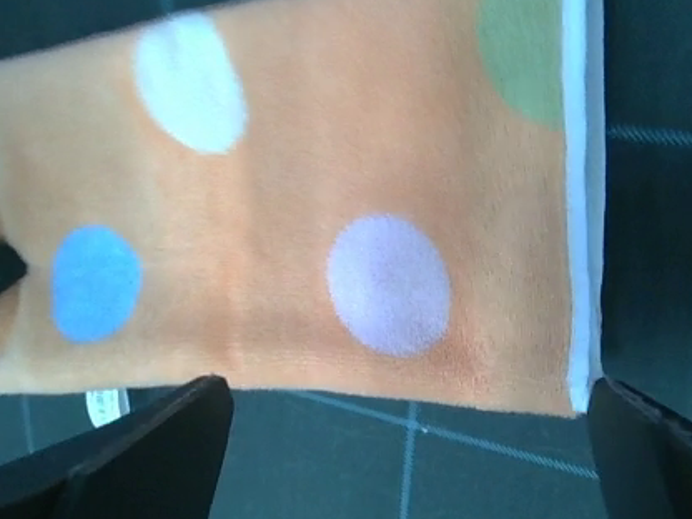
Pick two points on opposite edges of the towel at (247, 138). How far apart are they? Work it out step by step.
True size ≈ 12.4 cm
Edge pixels: (247, 0), (247, 386)
Size in pixels = 386 - 0 = 386 px
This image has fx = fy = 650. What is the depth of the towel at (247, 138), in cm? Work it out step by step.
Depth = focal length · true size / size in pixels = 650 · 12.4 / 386 = 20.9 cm
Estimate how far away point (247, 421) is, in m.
0.271
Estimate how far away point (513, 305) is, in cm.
18.4
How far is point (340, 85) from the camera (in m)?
0.192
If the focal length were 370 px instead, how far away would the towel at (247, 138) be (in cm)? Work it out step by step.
Depth = focal length · true size / size in pixels = 370 · 12.4 / 386 = 11.9 cm
